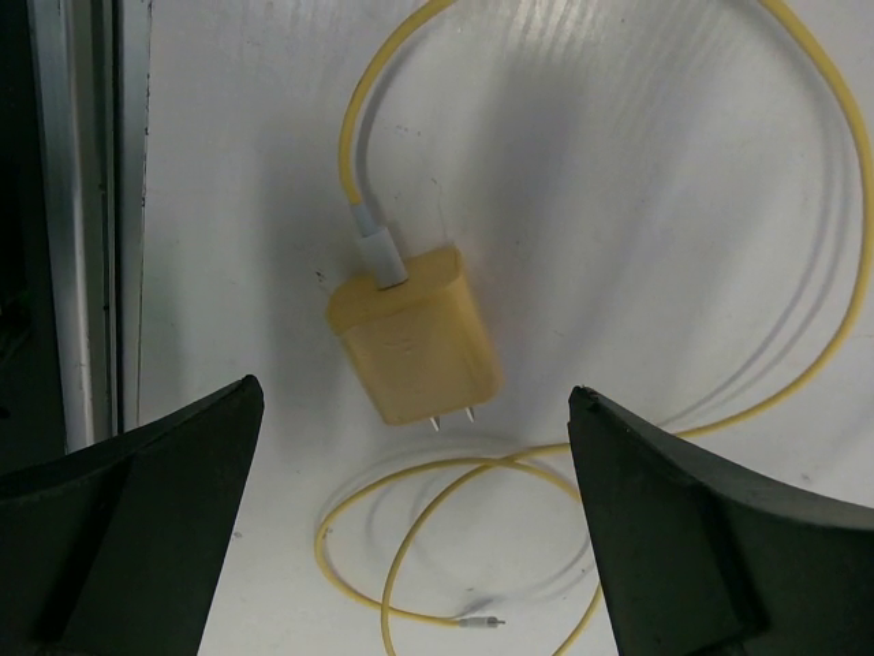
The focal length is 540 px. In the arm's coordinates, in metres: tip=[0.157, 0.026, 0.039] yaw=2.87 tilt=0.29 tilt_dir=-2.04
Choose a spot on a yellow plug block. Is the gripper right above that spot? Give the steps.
Yellow plug block: pixel (414, 338)
Going straight down, the gripper lands at: (413, 372)
Offset right in the image ≈ 0.001 m
Offset up in the image ≈ 0.012 m
Image right, in the arm's axes = (cos(yaw), sin(yaw)) = (cos(2.87), sin(2.87)) = (-0.963, 0.268)
Image up, in the arm's axes = (-sin(yaw), cos(yaw)) = (-0.268, -0.963)
Move = offset right × image right + offset up × image up = 0.001 × (-0.963, 0.268) + 0.012 × (-0.268, -0.963) = (-0.004, -0.011) m
New position = tip + move = (0.157, 0.026) + (-0.004, -0.011) = (0.153, 0.015) m
Distance to move = √((-0.004)² + (-0.011)²) = 0.012 m
Lined up (within 0.02 m)? 0.012 < 0.02, so yes
